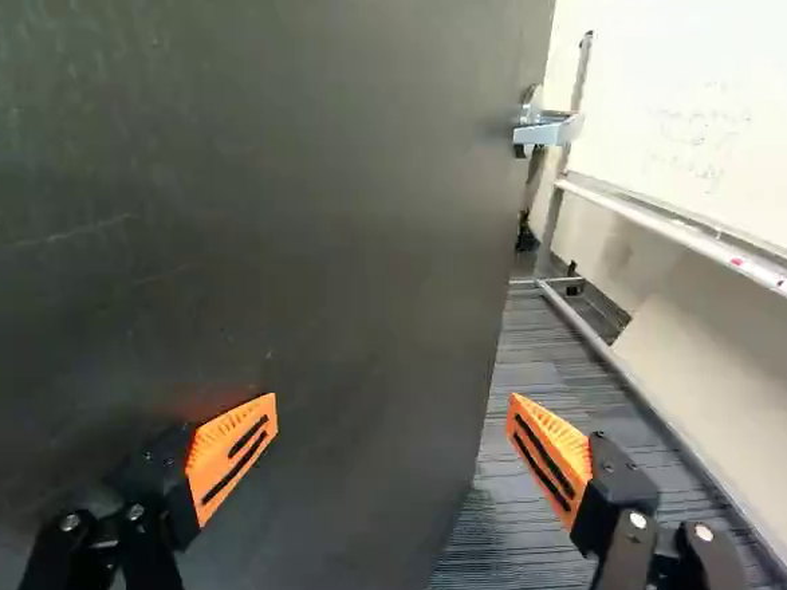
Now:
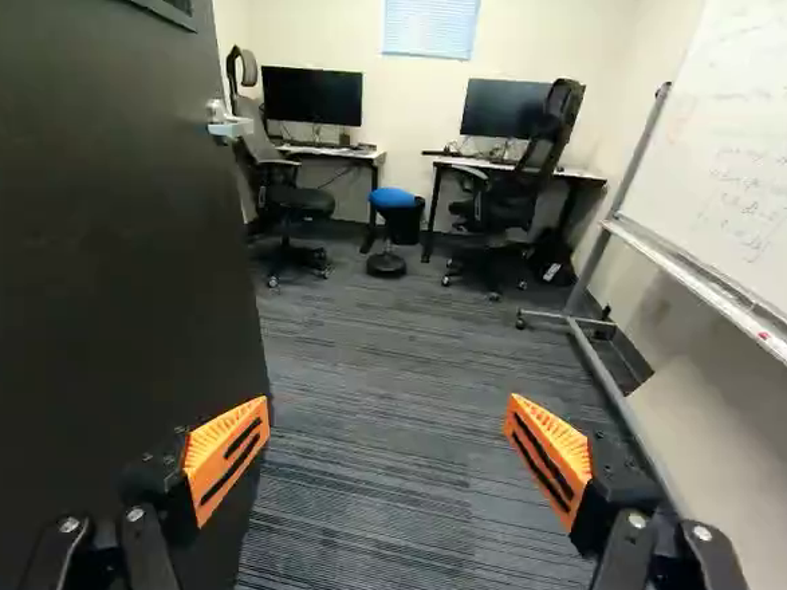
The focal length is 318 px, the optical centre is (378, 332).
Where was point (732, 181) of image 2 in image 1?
[673, 117]
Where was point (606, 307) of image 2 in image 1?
[571, 263]
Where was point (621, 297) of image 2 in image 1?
[583, 250]
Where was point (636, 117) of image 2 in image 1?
[561, 73]
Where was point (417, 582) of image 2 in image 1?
[457, 585]
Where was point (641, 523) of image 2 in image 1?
on the gripper
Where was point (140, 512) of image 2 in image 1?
on the gripper
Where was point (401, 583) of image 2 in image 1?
out of view
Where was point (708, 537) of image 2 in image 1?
on the gripper
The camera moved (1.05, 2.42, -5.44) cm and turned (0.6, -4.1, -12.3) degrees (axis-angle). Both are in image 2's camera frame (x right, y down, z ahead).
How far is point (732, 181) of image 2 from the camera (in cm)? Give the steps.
In image 1: (673, 117)
Lens distortion: too large to triangulate
Estimated depth ≈ 94.1 cm
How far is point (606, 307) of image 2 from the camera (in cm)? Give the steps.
In image 1: (571, 263)
Lens distortion: small
With the camera's turn undone = (571, 263) rotated by (-0.6, 4.1, 12.3) degrees = (614, 310)
Disparity in x = 614 − 606 = 8 px, too small to triangulate
Estimated depth ≈ 201.9 cm
